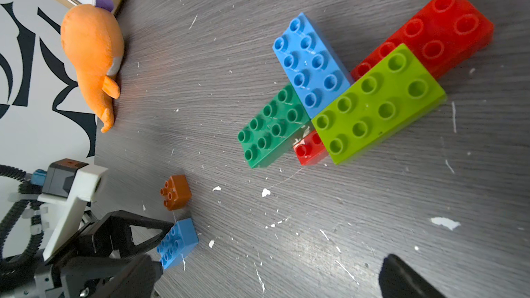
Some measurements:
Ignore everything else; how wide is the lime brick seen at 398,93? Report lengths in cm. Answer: 3.3 cm.
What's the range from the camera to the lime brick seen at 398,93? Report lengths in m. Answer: 0.121 m.
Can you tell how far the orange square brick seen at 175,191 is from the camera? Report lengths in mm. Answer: 303 mm.
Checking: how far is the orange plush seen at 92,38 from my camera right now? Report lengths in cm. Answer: 43.4 cm.
